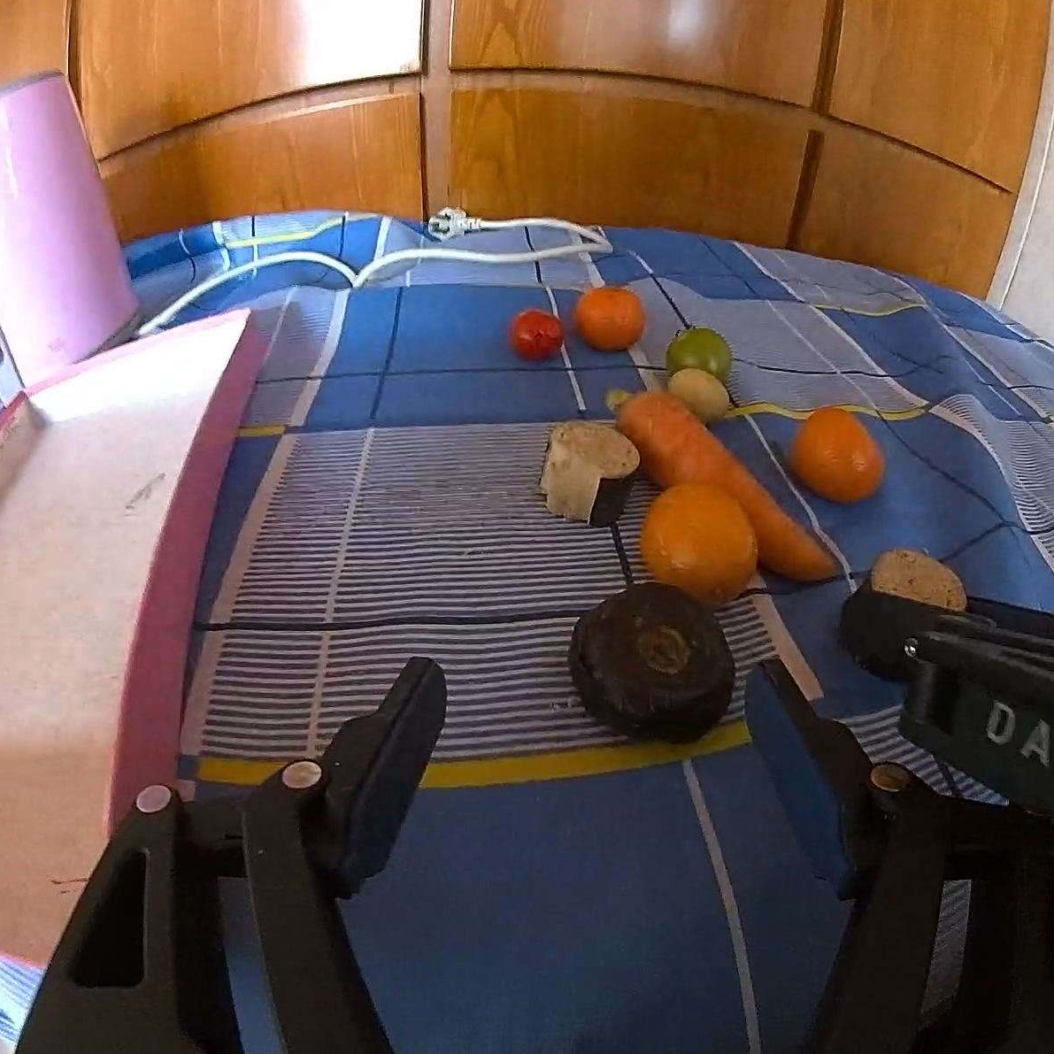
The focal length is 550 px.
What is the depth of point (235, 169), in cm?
34.2
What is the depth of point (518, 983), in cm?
8.3
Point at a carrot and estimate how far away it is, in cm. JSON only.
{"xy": [715, 473], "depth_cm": 18.3}
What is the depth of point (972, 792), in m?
0.12
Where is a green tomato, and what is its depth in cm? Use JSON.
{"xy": [698, 351], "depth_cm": 25.3}
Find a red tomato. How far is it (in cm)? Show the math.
Pixel: (535, 334)
Edge pixels: (507, 334), (564, 334)
Apparent size = 564 - 507 = 57 px
True size ~ 2.9 cm
Distance = focal length * true size / apparent size = 550 * 2.9 / 57 = 28.0 cm
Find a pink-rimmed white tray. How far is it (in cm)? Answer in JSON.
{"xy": [173, 576], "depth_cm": 12.4}
